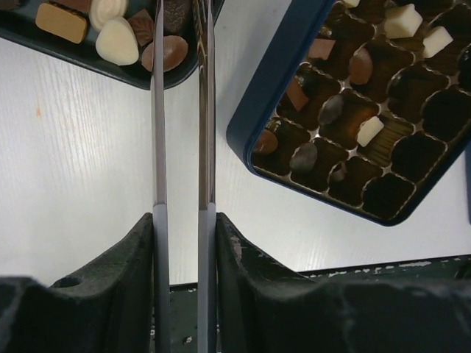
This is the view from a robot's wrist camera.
Suppose the blue box at (428, 95) and a cup placed at the exact middle of the image trade positions. Which way does the cup travel, left or right?
Right.
To put the blue box at (428, 95) at the image centre by sliding the object itself, should it move left or right?
Left.
